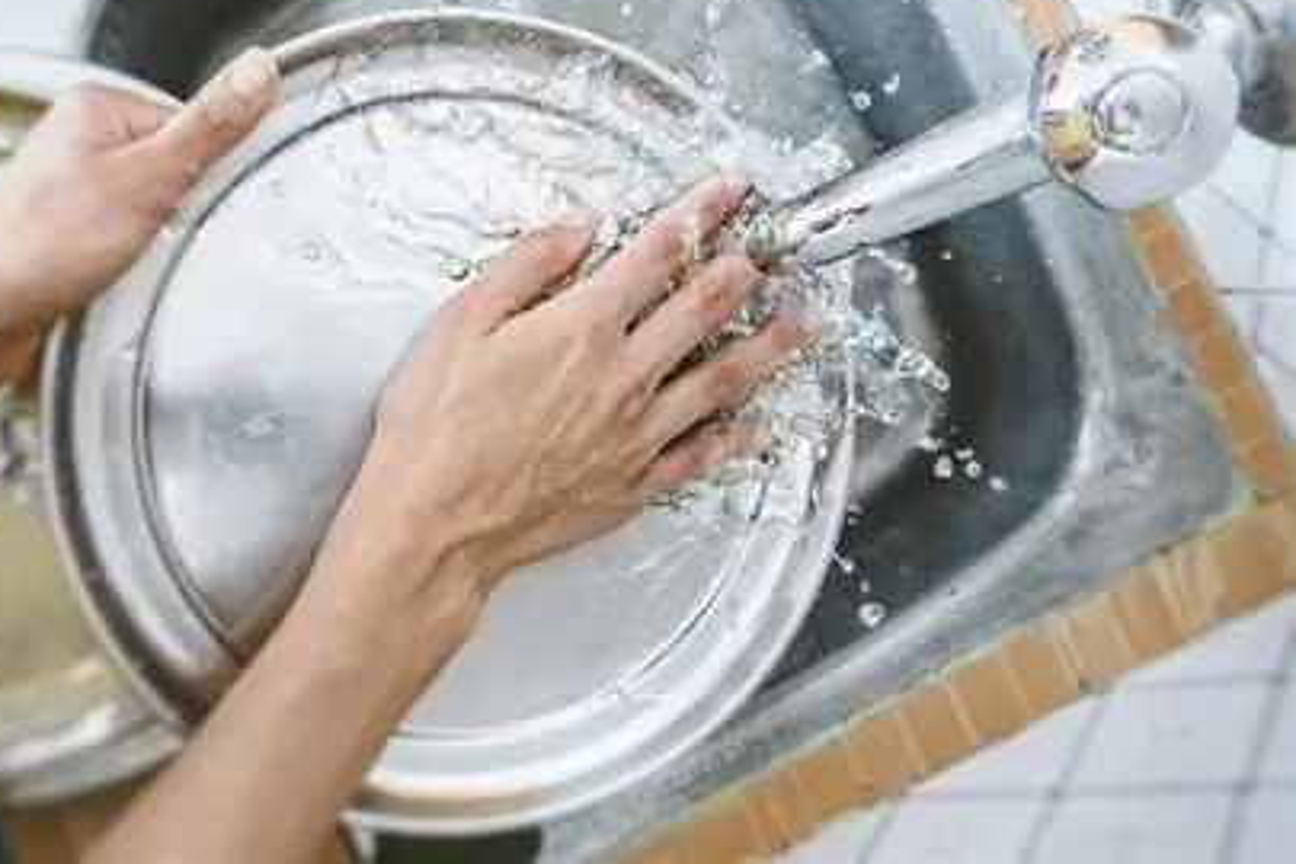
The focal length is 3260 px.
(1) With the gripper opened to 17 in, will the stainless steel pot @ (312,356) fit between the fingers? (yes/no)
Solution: yes
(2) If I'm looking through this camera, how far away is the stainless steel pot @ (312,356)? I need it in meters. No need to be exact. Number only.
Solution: 1.11
